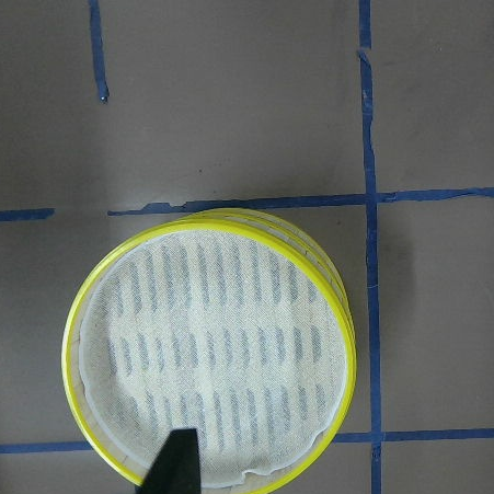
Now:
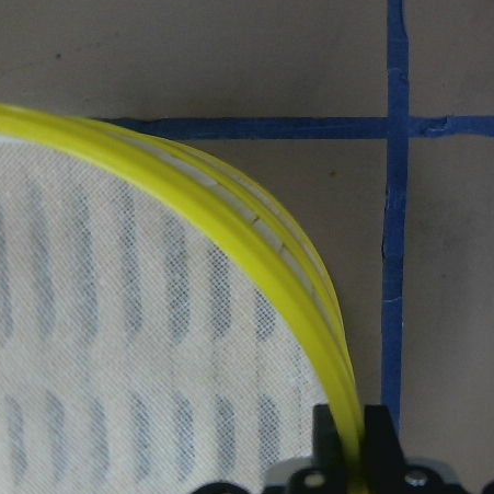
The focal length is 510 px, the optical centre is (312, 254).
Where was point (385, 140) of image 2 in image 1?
[364, 205]
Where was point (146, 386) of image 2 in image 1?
[262, 324]
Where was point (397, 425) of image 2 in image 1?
[378, 352]
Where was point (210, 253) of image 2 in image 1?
[289, 267]
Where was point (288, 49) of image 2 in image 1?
[314, 162]
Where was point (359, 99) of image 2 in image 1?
[351, 185]
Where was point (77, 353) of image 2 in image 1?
[232, 311]
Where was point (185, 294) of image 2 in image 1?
[279, 284]
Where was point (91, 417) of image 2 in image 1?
[238, 338]
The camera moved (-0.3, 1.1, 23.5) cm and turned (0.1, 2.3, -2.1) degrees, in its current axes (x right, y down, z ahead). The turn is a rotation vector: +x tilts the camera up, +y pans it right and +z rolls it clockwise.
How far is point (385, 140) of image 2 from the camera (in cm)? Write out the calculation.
Match in image 1: (364, 205)
Lens distortion: small
Corrected for the turn = (364, 205) rotated by (-0.1, -2.3, 2.1) degrees = (345, 208)
Shift in y = 208 − 140 = 68 px
Pixels from centre = 208 − 254 = -46 px
Depth = (focal length × move down − pixels from centre × move ahead) ÷ shift = (510 × 1.1 − (-46) × 23.5) ÷ 68 = (561 − (-1081)) ÷ 68 = 1642 ÷ 68 = 24.1 cm
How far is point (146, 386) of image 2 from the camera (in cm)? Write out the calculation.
Match in image 1: (262, 324)
Lens distortion: small
Corrected for the turn = (262, 324) rotated by (-0.1, -2.3, 2.1) degrees = (239, 323)
Shift in x = 239 − 146 = 93 px
Pixels from centre = 239 − 312 = -73 px
Depth = (focal length × move right − pixels from centre × move ahead) ÷ shift = (510 × (-0.3) − (-73) × 23.5) ÷ 93 = (-153 − (-1715.5)) ÷ 93 = 1562.5 ÷ 93 = 16.8 cm
